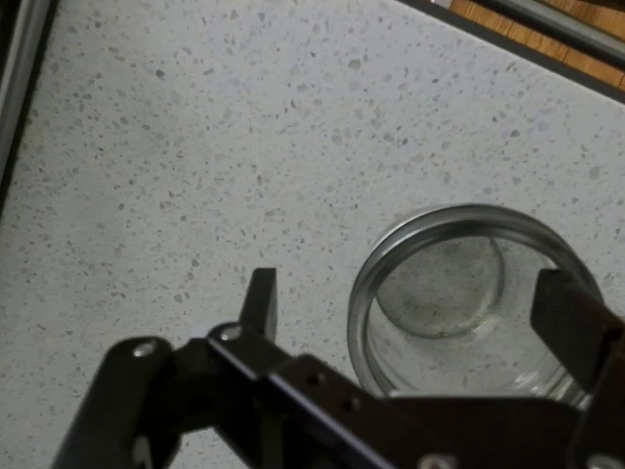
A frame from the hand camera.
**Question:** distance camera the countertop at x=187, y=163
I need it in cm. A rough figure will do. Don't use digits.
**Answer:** twenty-three centimetres

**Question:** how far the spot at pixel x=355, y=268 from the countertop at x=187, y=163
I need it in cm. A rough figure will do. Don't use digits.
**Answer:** nine centimetres

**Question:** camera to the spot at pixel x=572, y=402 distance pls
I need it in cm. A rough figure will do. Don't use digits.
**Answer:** twenty-three centimetres

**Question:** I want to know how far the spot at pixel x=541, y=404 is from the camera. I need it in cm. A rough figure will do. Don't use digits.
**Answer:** nine centimetres

